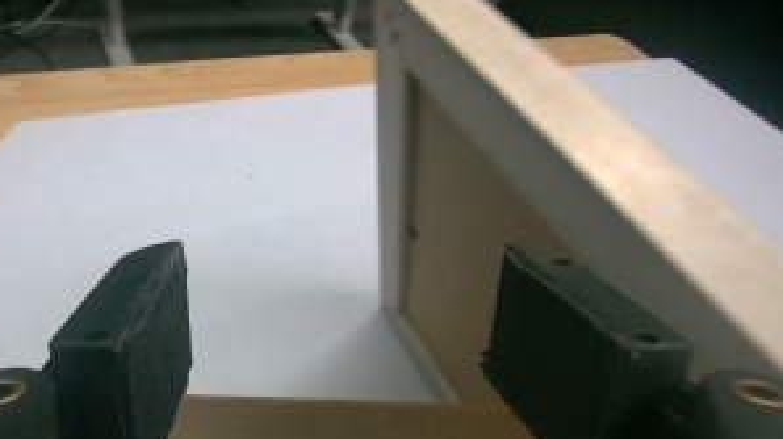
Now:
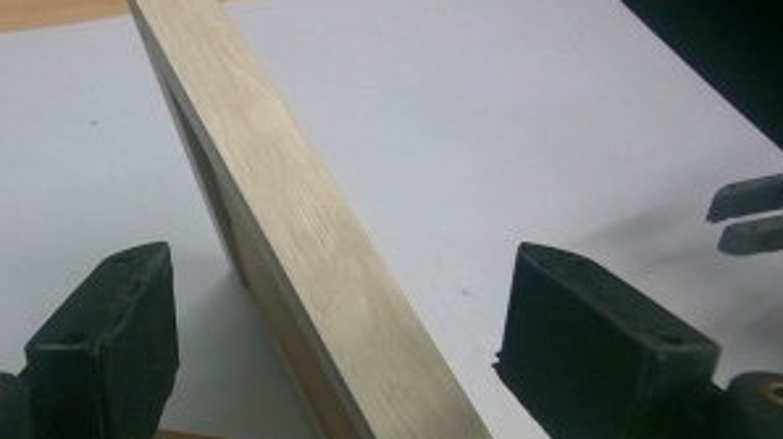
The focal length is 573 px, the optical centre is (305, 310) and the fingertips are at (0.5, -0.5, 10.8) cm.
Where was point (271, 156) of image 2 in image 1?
[558, 99]
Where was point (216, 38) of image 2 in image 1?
[485, 21]
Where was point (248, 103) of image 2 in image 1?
[526, 63]
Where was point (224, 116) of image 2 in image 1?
[506, 72]
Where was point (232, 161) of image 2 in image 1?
[524, 102]
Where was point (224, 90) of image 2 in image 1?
[501, 55]
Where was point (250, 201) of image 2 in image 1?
[551, 131]
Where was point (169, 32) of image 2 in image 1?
[442, 17]
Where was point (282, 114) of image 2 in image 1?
[559, 70]
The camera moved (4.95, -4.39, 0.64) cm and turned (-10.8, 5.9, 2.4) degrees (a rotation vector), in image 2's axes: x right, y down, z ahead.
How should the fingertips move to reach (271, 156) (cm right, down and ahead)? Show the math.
In image 1: (558, 99)
Lens distortion: small
Corrected for the turn = (558, 99) rotated by (10.8, -5.9, -2.4) degrees = (498, -33)
Disparity in x = 498 - 271 = 227 px
Pixels from centre = 498 - 305 = 193 px
Depth = (focal length * move right - pixels from centre * move ahead) / disparity = (573 * 4.95 - 193 * 0.64) / 227 = (2836.35 - 123.52) / 227 = 2712.83 / 227 = 12.0 cm
Right of the camera = (x - centre x) * depth / focal length = (271 - 305) * 12.0 / 573 = -0.7 cm
Down from the camera = (y - centre y) * depth / focal length = (156 - 310) * 12.0 / 573 = -3.2 cm
Offset = (right, down, depth) - fingertips = (-0.7, -3.2, 12.0) - (0.5, -0.5, 10.8) = (-1.2, -2.7, 1.2) cm
Between the fingers? no
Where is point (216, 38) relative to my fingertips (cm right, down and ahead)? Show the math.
In image 1: (485, 21)
Lens distortion: small
Corrected for the turn = (485, 21) rotated by (10.8, -5.9, -2.4) degrees = (424, -127)
Disparity in x = 424 - 216 = 208 px
Pixels from centre = 424 - 305 = 119 px
Depth = (focal length * move right - pixels from centre * move ahead) / disparity = (573 * 4.95 - 119 * 0.64) / 208 = (2836.35 - 76.16) / 208 = 2760.19 / 208 = 13.3 cm
Right of the camera = (x - centre x) * depth / focal length = (216 - 305) * 13.3 / 573 = -2.1 cm
Down from the camera = (y - centre y) * depth / focal length = (38 - 310) * 13.3 / 573 = -6.3 cm
Offset = (right, down, depth) - fingertips = (-2.1, -6.3, 13.3) - (0.5, -0.5, 10.8) = (-2.6, -5.8, 2.5) cm
Between the fingers? no
